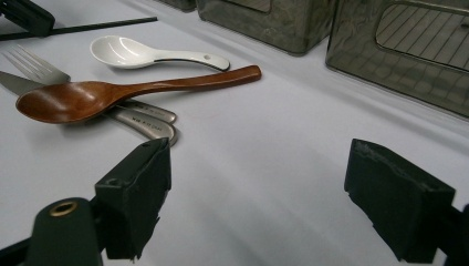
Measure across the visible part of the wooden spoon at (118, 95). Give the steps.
Physical span ≈ 18.0 cm
Edge pixels: (19, 109), (260, 76)
Span in the image = √((260 − 19)² + (109 − 76)²) = 243 px
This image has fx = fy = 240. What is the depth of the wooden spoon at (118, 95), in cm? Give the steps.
Depth = focal length × physical span ÷ span in the image = 240 × 18.0 ÷ 243 = 17.8 cm
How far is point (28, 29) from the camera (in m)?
0.294
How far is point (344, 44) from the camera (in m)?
0.183
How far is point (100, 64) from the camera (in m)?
0.248
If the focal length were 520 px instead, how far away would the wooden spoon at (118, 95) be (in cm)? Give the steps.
Depth = focal length × physical span ÷ span in the image = 520 × 18.0 ÷ 243 = 38.5 cm
